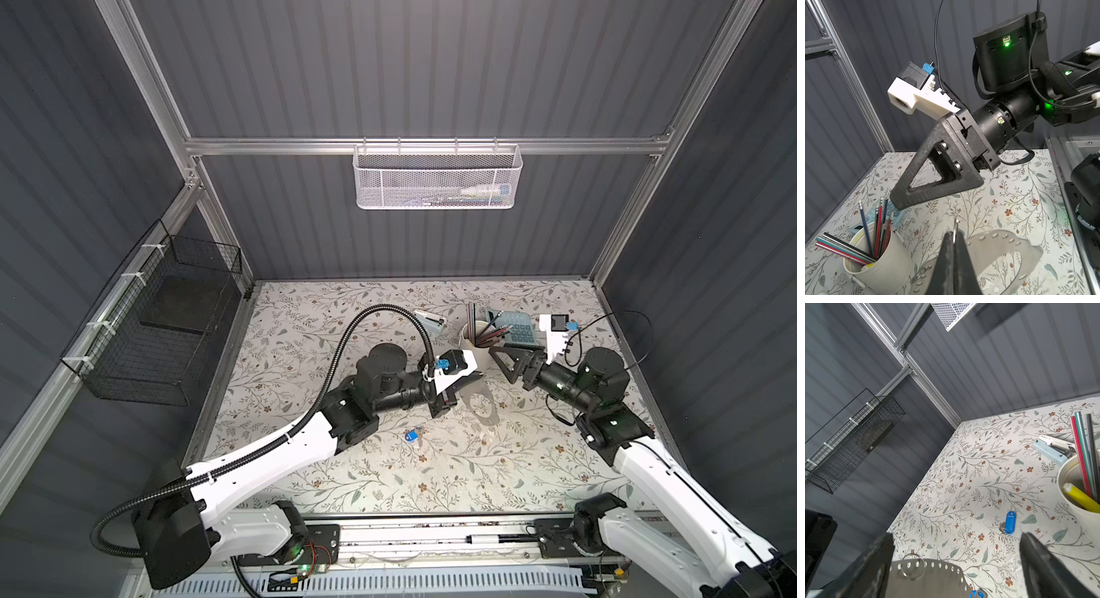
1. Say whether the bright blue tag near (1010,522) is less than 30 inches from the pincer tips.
Yes.
